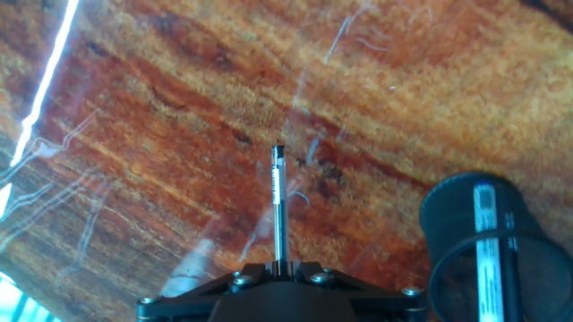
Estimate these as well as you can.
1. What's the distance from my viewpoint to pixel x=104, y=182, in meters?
0.41 meters from the camera.
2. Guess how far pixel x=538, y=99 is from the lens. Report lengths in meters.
Depth: 0.30 meters.
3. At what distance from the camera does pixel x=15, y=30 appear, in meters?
It's about 0.36 meters away.
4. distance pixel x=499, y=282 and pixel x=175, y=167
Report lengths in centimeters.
28 centimeters
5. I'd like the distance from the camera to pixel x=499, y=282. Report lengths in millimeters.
I'd say 278 millimeters.
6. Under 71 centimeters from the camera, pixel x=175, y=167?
yes
